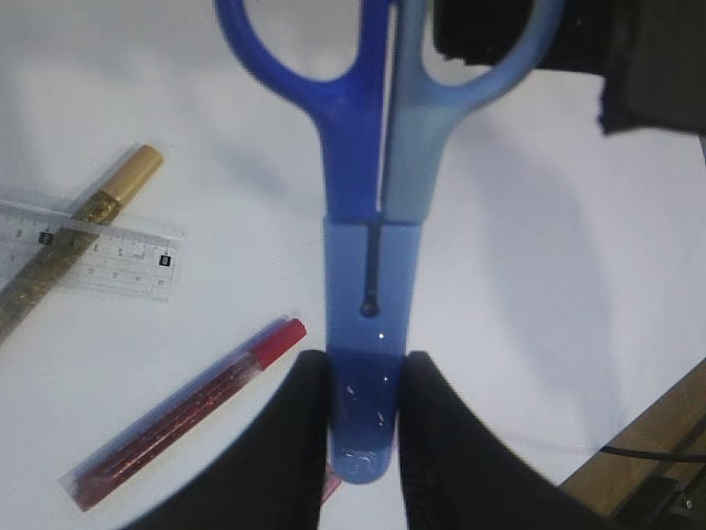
How much must you move, and which ways, to put your fingers on the blue scissors seen at (370,166)? Tell me briefly. About 0.000 metres right, 0.053 metres up and 0.012 metres back.
